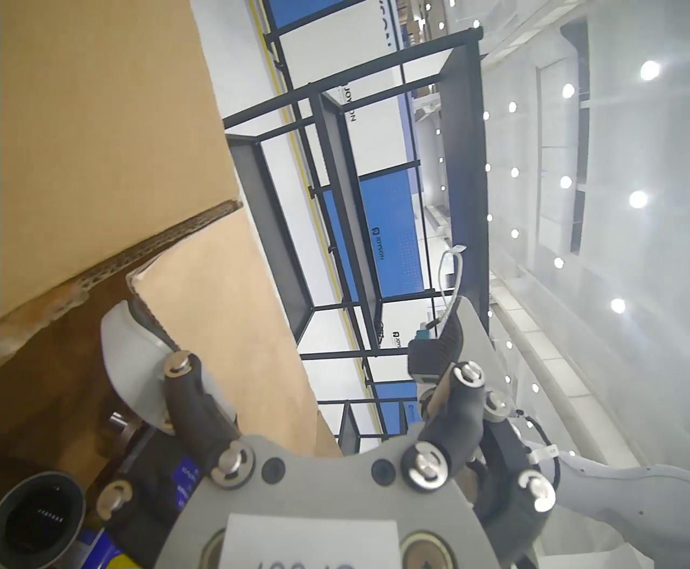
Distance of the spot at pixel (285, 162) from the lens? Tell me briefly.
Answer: Its depth is about 250 centimetres.
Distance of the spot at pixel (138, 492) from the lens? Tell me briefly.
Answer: Its depth is about 6 centimetres.
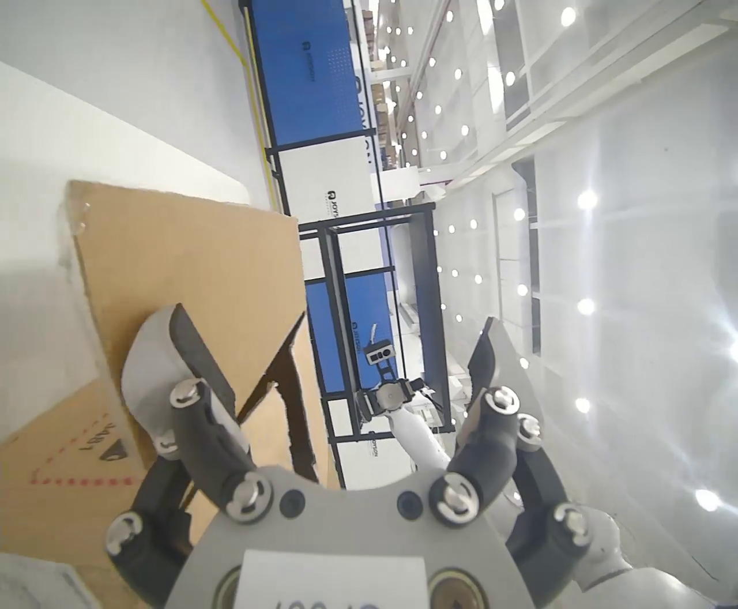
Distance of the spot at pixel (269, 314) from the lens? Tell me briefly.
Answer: Its depth is about 24 centimetres.
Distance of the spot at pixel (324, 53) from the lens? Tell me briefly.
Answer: Its depth is about 257 centimetres.
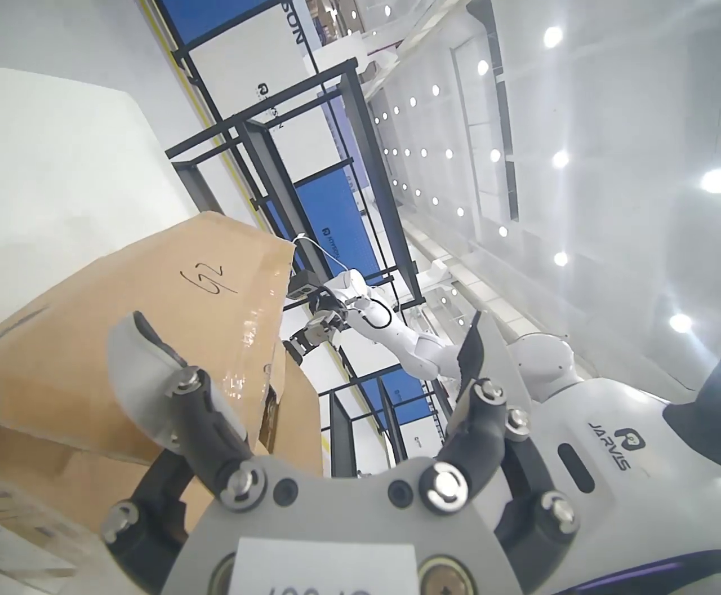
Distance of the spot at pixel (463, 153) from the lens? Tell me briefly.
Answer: Its depth is about 475 centimetres.
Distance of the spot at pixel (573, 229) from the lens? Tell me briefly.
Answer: Its depth is about 395 centimetres.
